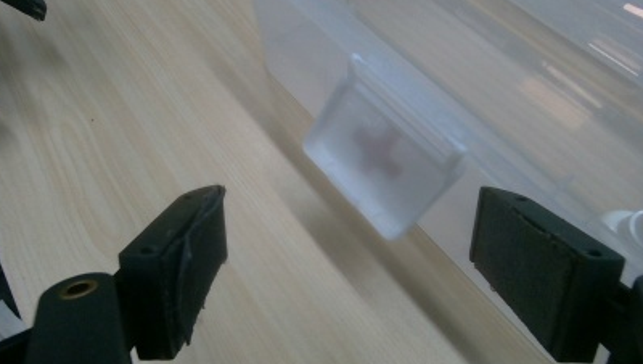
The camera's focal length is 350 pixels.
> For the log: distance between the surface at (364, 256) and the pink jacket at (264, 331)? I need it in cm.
Not visible.
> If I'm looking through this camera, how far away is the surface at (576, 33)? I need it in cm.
29.5
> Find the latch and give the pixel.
(386, 161)
